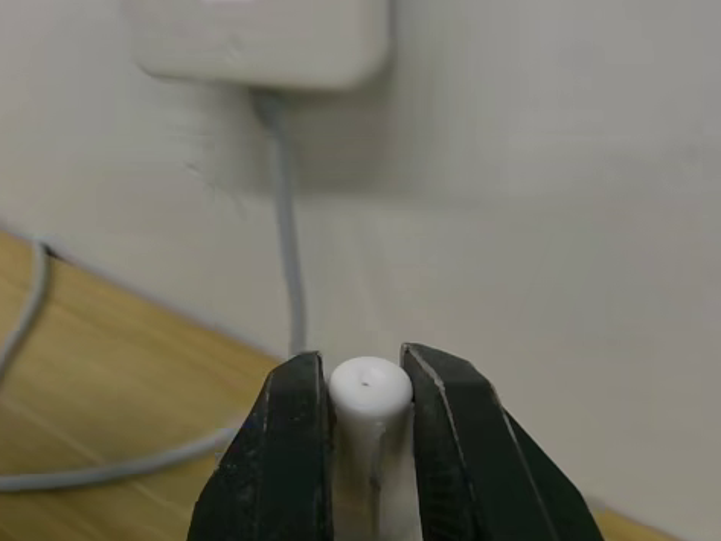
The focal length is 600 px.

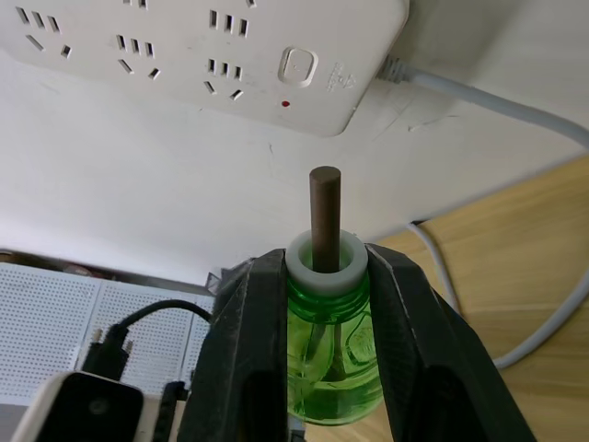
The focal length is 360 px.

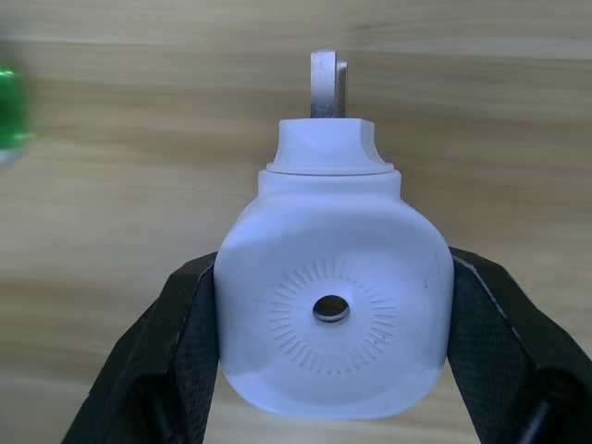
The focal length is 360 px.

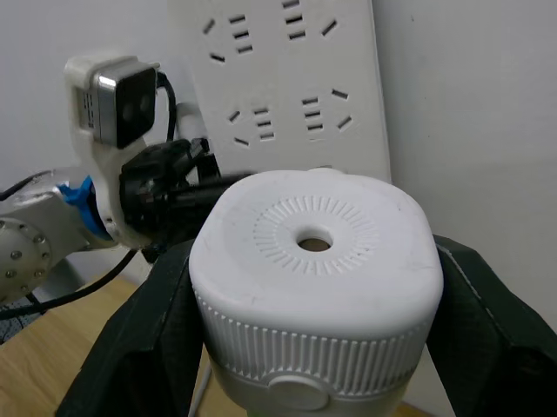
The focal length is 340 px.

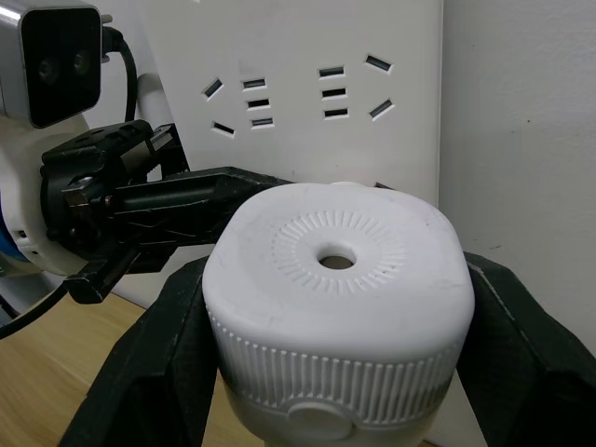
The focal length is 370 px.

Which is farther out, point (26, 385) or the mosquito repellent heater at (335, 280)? point (26, 385)
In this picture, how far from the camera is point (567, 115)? ~14.0 cm
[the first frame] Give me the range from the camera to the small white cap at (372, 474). ~9.2 cm
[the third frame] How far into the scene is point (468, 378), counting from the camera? ~7.8 cm
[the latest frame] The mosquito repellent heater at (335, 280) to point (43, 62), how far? ~11.5 cm
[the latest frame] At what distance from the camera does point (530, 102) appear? ~14.3 cm
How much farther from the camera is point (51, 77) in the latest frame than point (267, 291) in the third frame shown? 3.4 cm
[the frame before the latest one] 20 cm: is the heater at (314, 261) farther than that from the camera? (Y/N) N
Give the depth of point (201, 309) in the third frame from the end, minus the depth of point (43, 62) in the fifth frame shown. -3.5 cm
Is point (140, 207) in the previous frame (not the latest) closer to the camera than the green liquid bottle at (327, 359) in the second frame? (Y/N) N
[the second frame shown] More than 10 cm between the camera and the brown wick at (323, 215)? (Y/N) N
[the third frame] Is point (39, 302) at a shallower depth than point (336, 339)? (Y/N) N
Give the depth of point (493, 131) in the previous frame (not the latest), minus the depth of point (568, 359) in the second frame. -4.4 cm
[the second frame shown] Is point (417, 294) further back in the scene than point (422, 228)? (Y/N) N
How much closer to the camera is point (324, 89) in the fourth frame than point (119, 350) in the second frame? 3.8 cm
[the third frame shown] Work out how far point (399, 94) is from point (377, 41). ~1.8 cm
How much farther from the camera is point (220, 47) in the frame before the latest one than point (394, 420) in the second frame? 8.2 cm
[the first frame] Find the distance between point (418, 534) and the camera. ~9.8 cm
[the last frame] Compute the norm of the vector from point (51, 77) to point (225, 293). ~10.3 cm
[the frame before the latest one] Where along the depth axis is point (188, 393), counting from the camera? ~7.0 cm
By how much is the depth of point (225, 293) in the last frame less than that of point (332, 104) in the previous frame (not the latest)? 9.8 cm
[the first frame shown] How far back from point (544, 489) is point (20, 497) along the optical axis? ~19.5 cm
